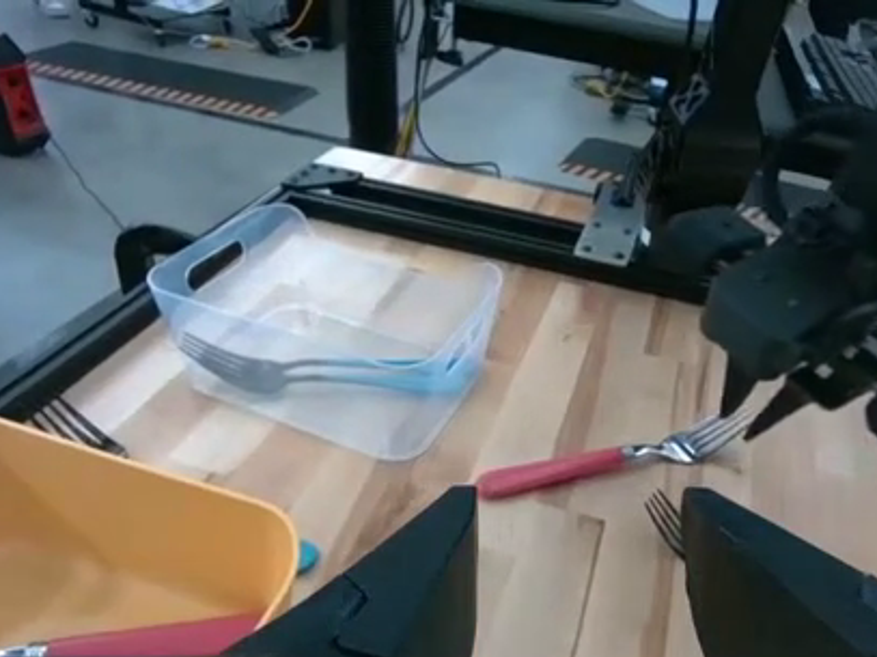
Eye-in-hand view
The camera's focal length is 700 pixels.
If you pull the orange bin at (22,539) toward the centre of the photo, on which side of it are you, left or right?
right

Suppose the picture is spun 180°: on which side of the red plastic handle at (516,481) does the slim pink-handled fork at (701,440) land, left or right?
left

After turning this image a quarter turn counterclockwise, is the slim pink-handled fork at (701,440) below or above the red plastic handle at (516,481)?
above

